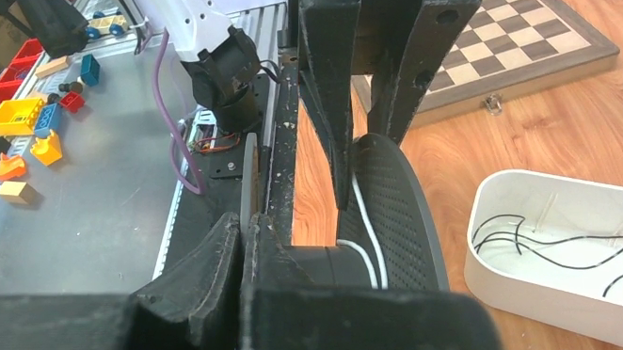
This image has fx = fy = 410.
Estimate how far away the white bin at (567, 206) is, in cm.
33.7
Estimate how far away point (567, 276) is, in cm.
35.7
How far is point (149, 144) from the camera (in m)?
0.634
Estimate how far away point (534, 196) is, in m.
0.357
